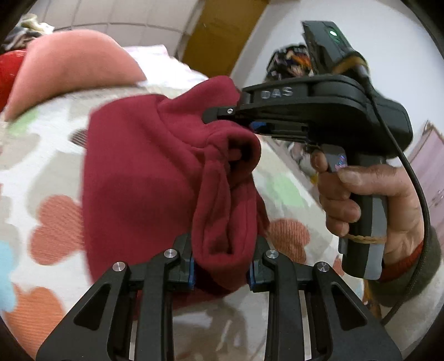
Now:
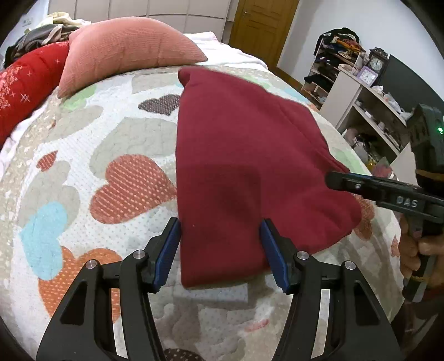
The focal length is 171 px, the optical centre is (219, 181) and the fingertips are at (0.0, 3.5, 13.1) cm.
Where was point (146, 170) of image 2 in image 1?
[70, 212]
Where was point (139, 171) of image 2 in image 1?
[65, 213]
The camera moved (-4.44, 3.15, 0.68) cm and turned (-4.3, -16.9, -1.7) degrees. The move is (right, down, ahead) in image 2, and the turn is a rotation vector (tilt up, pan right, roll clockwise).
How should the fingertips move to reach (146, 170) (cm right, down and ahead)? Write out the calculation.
In image 1: (70, 212)
Lens distortion: too large to triangulate
Estimated depth ≈ 17.6 cm
Right of the camera ≈ -8.0 cm
Down from the camera ≈ -1.2 cm
Offset = (right, down, depth) − fingertips = (-8.0, -1.2, 17.6) − (0.0, 3.5, 13.1) = (-8.0, -4.7, 4.5) cm
Would closing now pinch that exact spot? no
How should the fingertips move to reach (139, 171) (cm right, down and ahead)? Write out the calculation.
In image 1: (65, 213)
Lens distortion: too large to triangulate
Estimated depth ≈ 17.3 cm
Right of the camera ≈ -8.7 cm
Down from the camera ≈ -1.1 cm
Offset = (right, down, depth) − fingertips = (-8.7, -1.1, 17.3) − (0.0, 3.5, 13.1) = (-8.7, -4.6, 4.2) cm
Would closing now pinch that exact spot? no
